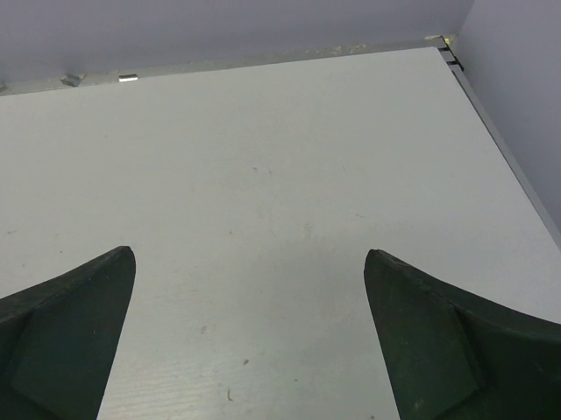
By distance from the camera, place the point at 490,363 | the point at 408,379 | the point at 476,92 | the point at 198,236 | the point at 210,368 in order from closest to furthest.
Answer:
the point at 490,363, the point at 408,379, the point at 210,368, the point at 198,236, the point at 476,92

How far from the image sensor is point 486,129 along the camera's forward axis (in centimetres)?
45.6

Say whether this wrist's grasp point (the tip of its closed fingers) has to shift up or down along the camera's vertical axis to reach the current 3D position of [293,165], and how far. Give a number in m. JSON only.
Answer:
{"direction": "up", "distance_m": 0.066}

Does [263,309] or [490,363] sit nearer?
[490,363]

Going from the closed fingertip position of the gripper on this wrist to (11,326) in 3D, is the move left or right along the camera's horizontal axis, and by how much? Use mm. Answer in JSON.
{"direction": "left", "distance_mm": 40}

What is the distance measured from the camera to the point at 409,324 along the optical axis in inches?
4.31

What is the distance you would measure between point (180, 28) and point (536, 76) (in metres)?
0.43

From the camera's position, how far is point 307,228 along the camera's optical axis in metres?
0.38

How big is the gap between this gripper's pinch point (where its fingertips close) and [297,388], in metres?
0.20

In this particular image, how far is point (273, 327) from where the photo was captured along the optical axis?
0.33 m

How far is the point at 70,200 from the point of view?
0.38 meters

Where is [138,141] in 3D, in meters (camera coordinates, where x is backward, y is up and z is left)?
(-0.428, 0.079, 0.163)

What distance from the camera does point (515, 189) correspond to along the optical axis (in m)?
0.41

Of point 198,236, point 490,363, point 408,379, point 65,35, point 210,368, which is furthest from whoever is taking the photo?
point 65,35

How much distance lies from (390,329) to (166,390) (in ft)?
0.79

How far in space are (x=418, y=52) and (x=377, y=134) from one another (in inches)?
6.63

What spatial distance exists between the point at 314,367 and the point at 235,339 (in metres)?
0.07

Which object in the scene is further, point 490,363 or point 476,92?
point 476,92

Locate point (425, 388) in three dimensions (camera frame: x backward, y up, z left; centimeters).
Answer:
(-10.0, -4.6, -3.7)

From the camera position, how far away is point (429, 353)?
9.8 centimetres

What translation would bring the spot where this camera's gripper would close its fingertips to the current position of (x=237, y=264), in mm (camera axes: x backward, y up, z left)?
(-207, -33, 28)

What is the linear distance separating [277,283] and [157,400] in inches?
5.41

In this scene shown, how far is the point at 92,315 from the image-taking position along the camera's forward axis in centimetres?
10.7

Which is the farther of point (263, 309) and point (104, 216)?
point (104, 216)

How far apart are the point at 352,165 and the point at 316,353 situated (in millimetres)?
203

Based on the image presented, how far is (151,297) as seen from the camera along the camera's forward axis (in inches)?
13.20

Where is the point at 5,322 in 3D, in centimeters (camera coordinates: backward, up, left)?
(-7.2, -2.3, 5.5)
